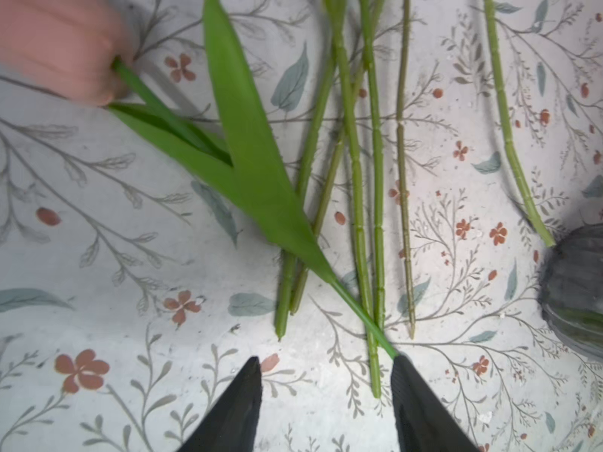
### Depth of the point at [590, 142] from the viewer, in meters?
Roughly 0.193 m.

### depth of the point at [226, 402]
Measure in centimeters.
Roughly 7.3 cm.

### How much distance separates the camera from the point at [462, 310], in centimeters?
That's 17.3 cm.

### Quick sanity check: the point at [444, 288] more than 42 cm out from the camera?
no

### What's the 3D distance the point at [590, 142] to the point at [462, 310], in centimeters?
I'd say 18.2 cm.

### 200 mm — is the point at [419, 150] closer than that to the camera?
yes

